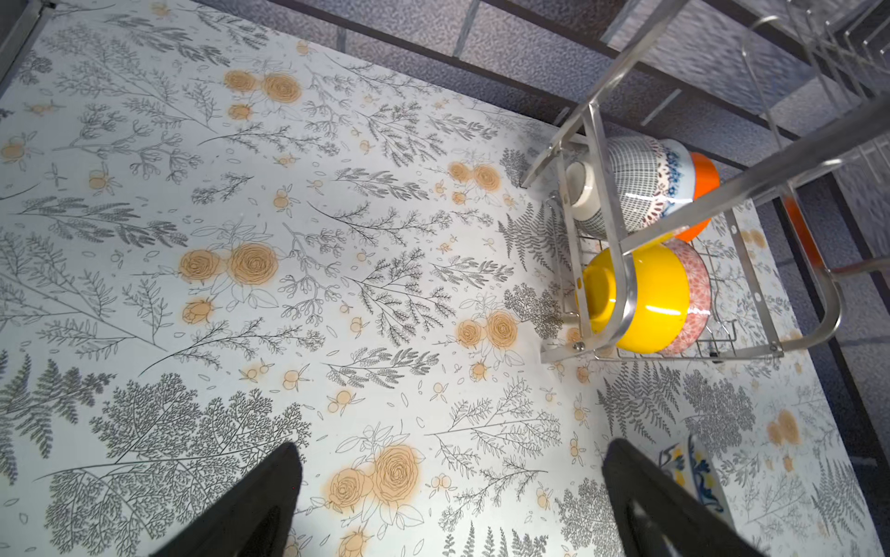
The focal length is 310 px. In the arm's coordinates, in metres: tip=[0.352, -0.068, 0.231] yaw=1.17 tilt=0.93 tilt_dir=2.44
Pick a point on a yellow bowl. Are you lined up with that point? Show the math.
Yellow bowl: pixel (645, 299)
Going straight down, the gripper lands at: (363, 431)
Gap right in the picture ≈ 0.224 m
Gap up in the picture ≈ 0.100 m
Picture right, in the arm's axes = (cos(yaw), sin(yaw)) = (cos(1.17), sin(1.17)) = (0.390, 0.921)
Picture up, in the arm's axes = (-sin(yaw), cos(yaw)) = (-0.921, 0.390)
Move = gap right * picture right + gap up * picture up = 0.224 * (0.390, 0.921) + 0.100 * (-0.921, 0.390) = (-0.005, 0.245) m
New position = tip + move = (0.352, -0.068) + (-0.005, 0.245) = (0.347, 0.177) m
Distance to move = sqrt((-0.005)^2 + 0.245^2) = 0.245 m
Lined up (within 0.02 m)? 0.245 >= 0.02, so no
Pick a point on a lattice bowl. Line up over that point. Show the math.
Lattice bowl: pixel (636, 178)
Going straight down, the gripper lands at: (363, 431)
Gap right in the picture ≈ 0.232 m
Gap up in the picture ≈ 0.218 m
Picture right, in the arm's axes = (cos(yaw), sin(yaw)) = (cos(1.17), sin(1.17)) = (0.390, 0.921)
Picture up, in the arm's axes = (-sin(yaw), cos(yaw)) = (-0.921, 0.390)
Move = gap right * picture right + gap up * picture up = 0.232 * (0.390, 0.921) + 0.218 * (-0.921, 0.390) = (-0.110, 0.299) m
New position = tip + move = (0.352, -0.068) + (-0.110, 0.299) = (0.242, 0.231) m
Distance to move = sqrt((-0.110)^2 + 0.299^2) = 0.319 m
Lined up before the move (within 0.02 m)? 0.319 >= 0.02, so no
